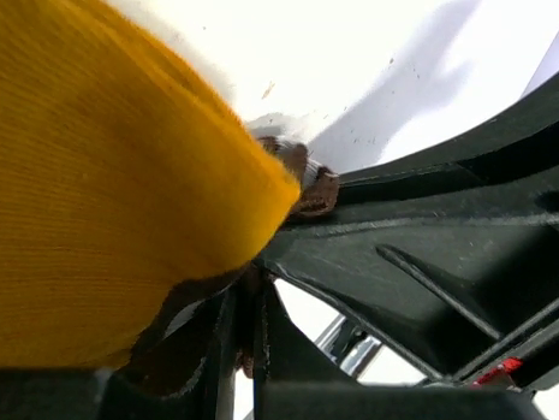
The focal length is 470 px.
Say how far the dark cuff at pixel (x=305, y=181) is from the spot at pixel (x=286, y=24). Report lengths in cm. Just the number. 4.4
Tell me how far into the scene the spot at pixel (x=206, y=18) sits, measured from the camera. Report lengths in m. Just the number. 0.086
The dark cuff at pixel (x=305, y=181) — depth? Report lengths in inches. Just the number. 5.3
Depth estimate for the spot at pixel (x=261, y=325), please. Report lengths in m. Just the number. 0.103
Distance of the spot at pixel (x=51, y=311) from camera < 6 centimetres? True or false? False.
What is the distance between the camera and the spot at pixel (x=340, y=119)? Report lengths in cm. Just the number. 16.3
